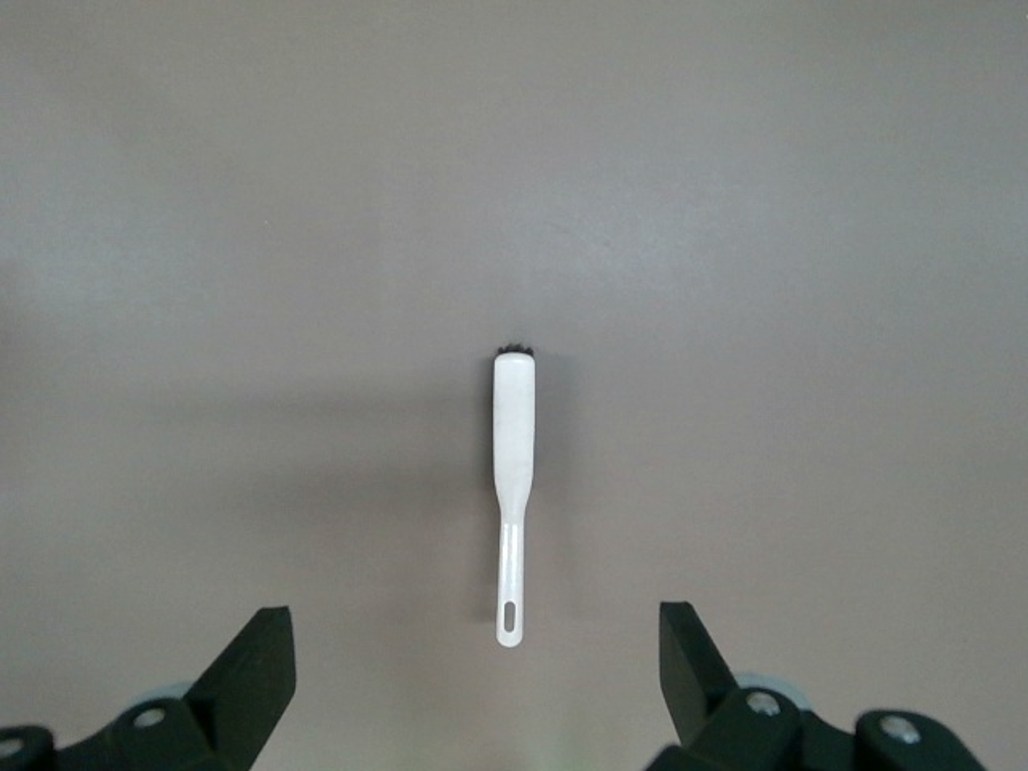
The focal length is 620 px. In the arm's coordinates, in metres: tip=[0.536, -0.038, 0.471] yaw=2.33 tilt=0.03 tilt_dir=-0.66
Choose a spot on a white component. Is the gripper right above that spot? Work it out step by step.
White component: pixel (516, 368)
Going straight down, the gripper lands at: (514, 396)
Offset right in the picture ≈ 0.002 m
Offset up in the picture ≈ 0.027 m
Picture right, in the arm's axes = (cos(yaw), sin(yaw)) = (cos(2.33), sin(2.33)) = (-0.688, 0.725)
Picture up, in the arm's axes = (-sin(yaw), cos(yaw)) = (-0.725, -0.688)
Move = offset right × picture right + offset up × picture up = 0.002 × (-0.688, 0.725) + 0.027 × (-0.725, -0.688) = (-0.021, -0.017) m
Goal = tip + move = (0.536, -0.038) + (-0.021, -0.017) = (0.515, -0.055) m
Length of the move = √((-0.021)² + (-0.017)²) = 0.027 m
Lined up (within 0.02 m)? 0.027 ≥ 0.02, so no
